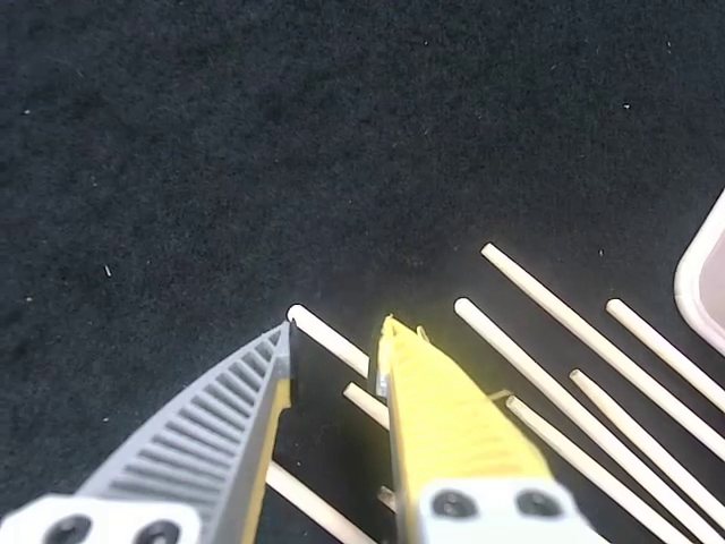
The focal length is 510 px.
What is the distance between the camera and point (x=482, y=186)?
Answer:
approx. 18.1 centimeters
Estimate how far from the lens point (x=273, y=62) is.
Answer:
approx. 17.9 centimeters
I want to know how far point (x=480, y=484) is from point (x=122, y=183).
Answer:
approx. 13.9 centimeters
Give me the range from the camera to point (x=426, y=150).
Answer:
approx. 18.1 centimeters
What is the distance between the camera and point (x=122, y=183)?
Answer:
approx. 16.3 centimeters
